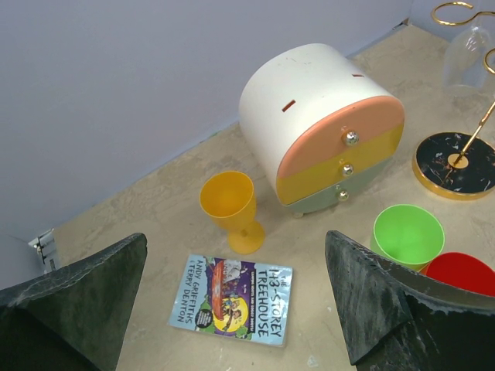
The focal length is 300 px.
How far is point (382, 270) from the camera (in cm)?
9.2
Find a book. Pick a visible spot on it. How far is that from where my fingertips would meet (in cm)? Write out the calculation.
Where the fingertips would meet: at (234, 238), depth ~ 14.8 cm
Book: at (236, 299), depth ~ 51.6 cm
Ahead = object depth - fingertip depth = 51.6 - 14.8 = 36.8 cm
Right of the fingertips ~ -1.8 cm
Down from the fingertips ~ 16.6 cm
Distance = sqrt(ahead**2 + right**2 + down**2) = sqrt(36.8**2 + (-1.8)**2 + 16.6**2) = 40.4 cm
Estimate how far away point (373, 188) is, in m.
0.607
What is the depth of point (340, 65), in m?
0.456
